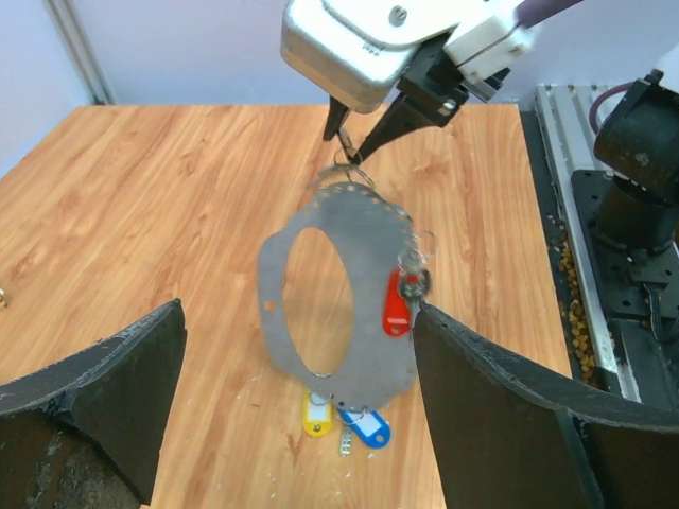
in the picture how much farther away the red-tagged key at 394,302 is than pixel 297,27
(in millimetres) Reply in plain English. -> The depth of the red-tagged key at 394,302 exceeds that of pixel 297,27 by 175 mm.
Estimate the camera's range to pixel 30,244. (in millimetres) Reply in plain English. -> Along the camera's viewing axis, pixel 30,244 is 511 mm out.
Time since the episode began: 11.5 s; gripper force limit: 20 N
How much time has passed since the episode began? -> 11.5 s
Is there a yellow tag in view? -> Yes, there is.
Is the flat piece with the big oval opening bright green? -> No, the flat piece with the oval opening is grey.
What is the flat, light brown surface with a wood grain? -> A wooden tabletop
